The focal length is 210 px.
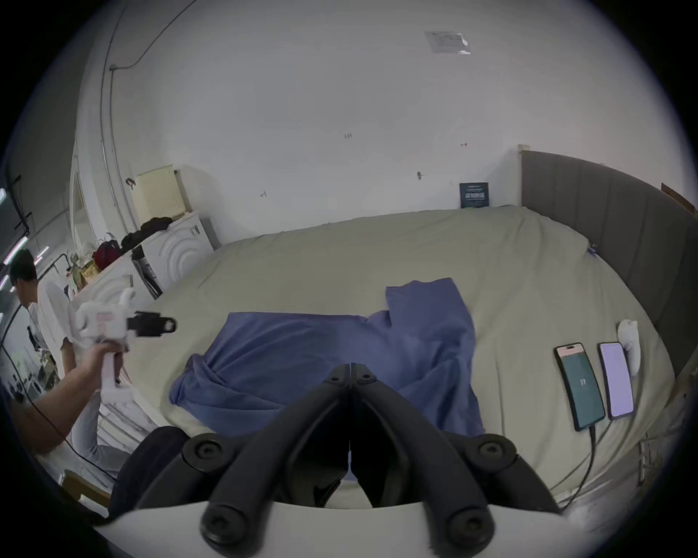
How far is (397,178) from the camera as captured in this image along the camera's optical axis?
102.6cm

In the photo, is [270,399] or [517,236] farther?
[517,236]

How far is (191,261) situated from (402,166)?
1.54m

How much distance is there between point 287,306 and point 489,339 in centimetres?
47.7

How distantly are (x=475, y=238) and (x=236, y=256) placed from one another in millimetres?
1150

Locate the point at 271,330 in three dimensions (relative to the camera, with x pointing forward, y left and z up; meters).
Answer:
(0.435, 0.175, -0.114)

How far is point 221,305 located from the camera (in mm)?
621

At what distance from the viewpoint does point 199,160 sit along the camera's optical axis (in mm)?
1153

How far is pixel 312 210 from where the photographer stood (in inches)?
48.37

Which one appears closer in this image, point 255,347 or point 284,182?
point 255,347

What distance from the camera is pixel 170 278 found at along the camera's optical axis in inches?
41.31

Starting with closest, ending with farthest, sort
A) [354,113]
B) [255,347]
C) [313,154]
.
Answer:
[255,347] → [354,113] → [313,154]

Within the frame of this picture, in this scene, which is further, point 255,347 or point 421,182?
point 421,182

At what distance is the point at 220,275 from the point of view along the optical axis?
85.7cm

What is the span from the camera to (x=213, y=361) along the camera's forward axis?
1.265 ft

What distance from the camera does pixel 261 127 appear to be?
0.98m

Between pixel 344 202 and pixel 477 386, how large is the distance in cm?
112.5

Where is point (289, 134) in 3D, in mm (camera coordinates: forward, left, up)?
(986, 347, 849)

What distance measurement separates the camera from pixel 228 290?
70.1cm

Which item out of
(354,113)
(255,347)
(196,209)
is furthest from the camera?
(196,209)

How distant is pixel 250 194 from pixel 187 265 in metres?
0.68

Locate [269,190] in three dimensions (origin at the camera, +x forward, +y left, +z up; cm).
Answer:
(121.1, 51.9, 58.0)

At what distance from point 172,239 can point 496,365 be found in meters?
1.72
